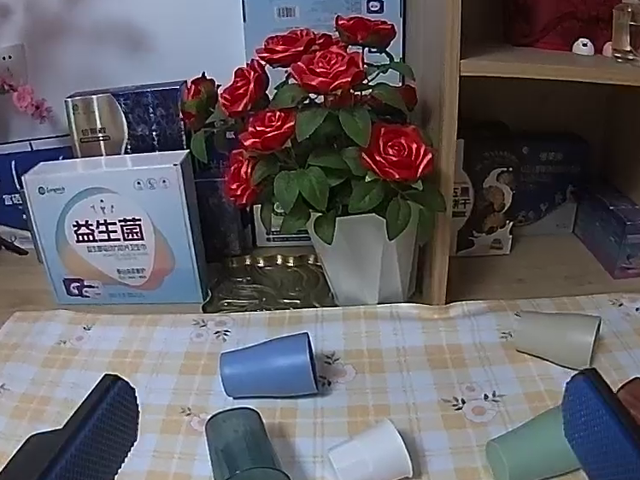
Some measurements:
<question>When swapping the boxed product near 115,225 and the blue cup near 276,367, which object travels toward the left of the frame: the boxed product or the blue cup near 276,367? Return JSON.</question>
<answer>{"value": "the blue cup"}</answer>
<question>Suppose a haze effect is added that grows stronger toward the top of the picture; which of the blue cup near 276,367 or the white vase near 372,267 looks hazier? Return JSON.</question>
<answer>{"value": "the white vase"}</answer>
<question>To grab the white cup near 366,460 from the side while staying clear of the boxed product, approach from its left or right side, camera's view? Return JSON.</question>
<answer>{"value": "right"}</answer>
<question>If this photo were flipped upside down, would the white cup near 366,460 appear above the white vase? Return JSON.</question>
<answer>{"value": "yes"}</answer>
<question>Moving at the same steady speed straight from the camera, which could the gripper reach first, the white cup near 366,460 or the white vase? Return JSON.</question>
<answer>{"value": "the white cup"}</answer>
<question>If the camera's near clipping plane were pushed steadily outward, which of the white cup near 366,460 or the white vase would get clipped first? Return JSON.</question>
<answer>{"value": "the white cup"}</answer>
